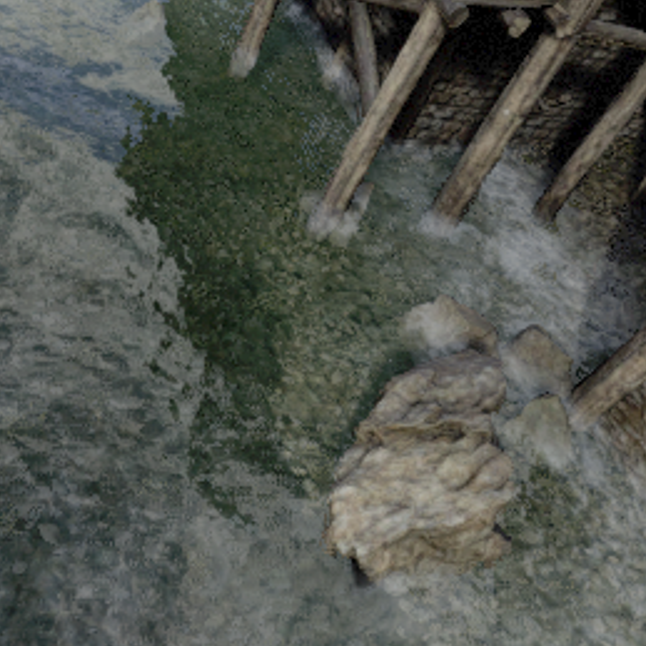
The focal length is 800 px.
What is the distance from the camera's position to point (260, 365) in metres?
11.4

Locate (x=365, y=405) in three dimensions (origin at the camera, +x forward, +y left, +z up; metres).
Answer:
(11.47, -0.58, -1.16)

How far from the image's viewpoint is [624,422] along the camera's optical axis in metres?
11.8

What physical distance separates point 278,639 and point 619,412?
6.09m

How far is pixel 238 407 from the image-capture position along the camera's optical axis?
10.7m

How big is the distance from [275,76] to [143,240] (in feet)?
20.4

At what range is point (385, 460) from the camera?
9200 millimetres

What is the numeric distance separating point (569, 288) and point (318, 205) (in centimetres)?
479

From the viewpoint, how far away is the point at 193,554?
9155 mm

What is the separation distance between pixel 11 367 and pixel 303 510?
13.4ft

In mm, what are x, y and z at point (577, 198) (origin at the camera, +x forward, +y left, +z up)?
(16377, -5150, 2563)

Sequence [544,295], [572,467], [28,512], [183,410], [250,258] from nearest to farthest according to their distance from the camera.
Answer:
1. [28,512]
2. [183,410]
3. [572,467]
4. [250,258]
5. [544,295]

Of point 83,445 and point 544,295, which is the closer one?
point 83,445

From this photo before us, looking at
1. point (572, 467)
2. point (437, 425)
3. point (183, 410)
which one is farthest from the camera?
point (572, 467)

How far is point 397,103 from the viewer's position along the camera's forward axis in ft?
39.1

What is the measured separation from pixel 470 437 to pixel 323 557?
2.28 metres

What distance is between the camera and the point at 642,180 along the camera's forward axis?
1632cm

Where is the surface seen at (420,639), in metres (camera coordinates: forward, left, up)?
(9.40, -1.11, -3.65)

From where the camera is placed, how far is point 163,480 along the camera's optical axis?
31.6 ft

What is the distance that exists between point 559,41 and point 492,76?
128 inches

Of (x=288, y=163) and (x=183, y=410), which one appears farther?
(x=288, y=163)

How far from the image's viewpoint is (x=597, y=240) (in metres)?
15.5
